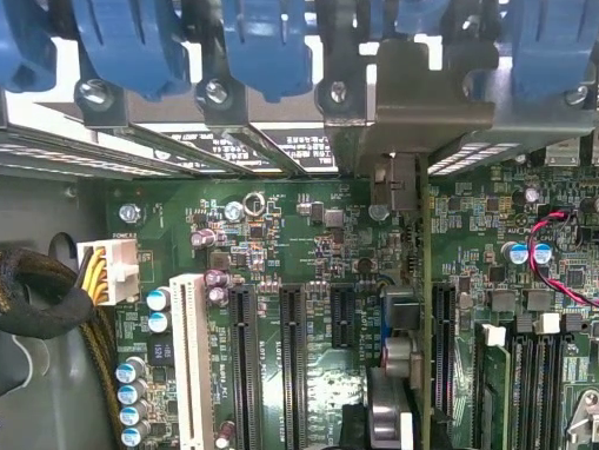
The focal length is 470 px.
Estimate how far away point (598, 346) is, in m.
0.195
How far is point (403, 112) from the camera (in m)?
0.076
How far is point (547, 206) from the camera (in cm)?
19.0
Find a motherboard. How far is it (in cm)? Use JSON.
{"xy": [278, 273], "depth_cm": 19.1}
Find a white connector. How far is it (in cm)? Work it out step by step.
Position in the image: (120, 251)
Edge pixels: (106, 241), (112, 304)
Apparent size = √((112 − 106)² + (304 − 241)²) = 63 px
Real size ≈ 2.3 cm
Distance = focal length × real size / apparent size = 470 × 2.3 / 63 = 17.2 cm
